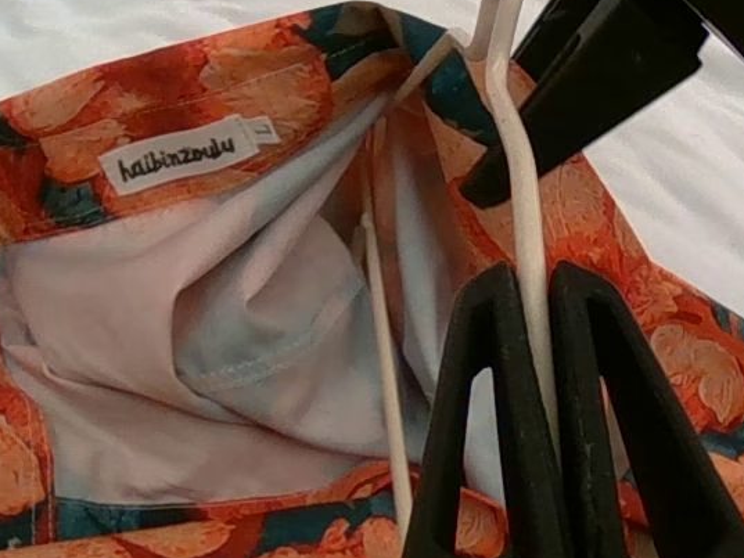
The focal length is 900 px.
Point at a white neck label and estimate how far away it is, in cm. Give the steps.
Position in the image: (176, 158)
Endpoints: (105, 175), (275, 130)
Apparent size = √((275 − 105)² + (175 − 130)²) = 176 px
Actual size ≈ 5.6 cm
Depth = focal length × actual size / apparent size = 900 × 5.6 / 176 = 28.6 cm
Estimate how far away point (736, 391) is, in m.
0.392
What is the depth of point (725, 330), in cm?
39.7
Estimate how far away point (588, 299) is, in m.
0.108
